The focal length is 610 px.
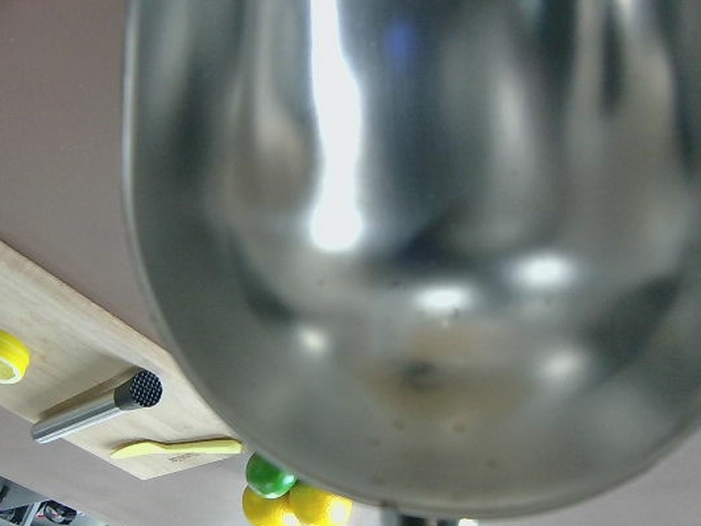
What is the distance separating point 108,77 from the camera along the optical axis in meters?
0.351

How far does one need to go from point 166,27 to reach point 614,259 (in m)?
0.144

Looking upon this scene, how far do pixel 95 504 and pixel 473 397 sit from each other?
3.055 feet

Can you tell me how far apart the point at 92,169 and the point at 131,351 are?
0.190m

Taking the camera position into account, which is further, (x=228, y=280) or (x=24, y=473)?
(x=24, y=473)

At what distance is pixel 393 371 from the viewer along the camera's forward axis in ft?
0.487

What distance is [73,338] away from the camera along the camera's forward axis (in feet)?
1.755

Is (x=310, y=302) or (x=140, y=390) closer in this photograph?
(x=310, y=302)

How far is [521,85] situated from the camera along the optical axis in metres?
0.180

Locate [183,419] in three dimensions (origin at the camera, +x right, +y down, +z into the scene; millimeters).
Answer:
(-168, 158, 616)

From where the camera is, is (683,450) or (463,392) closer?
(463,392)

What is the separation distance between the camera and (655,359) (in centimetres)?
12.4

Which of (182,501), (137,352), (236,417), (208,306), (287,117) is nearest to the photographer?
(236,417)

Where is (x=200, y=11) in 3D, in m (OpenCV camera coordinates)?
(-0.044, -0.073, 0.179)

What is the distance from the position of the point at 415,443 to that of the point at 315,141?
10.0 centimetres

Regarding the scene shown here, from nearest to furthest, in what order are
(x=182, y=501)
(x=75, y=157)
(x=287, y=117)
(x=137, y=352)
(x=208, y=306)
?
(x=208, y=306), (x=287, y=117), (x=75, y=157), (x=137, y=352), (x=182, y=501)

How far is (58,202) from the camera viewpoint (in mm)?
435

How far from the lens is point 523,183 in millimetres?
173

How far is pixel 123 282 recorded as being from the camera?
0.491 m

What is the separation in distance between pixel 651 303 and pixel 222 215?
0.385ft

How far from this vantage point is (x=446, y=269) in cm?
15.5

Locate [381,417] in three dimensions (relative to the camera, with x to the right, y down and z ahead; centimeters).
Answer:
(0.7, 3.7, 14.4)

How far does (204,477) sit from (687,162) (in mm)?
723
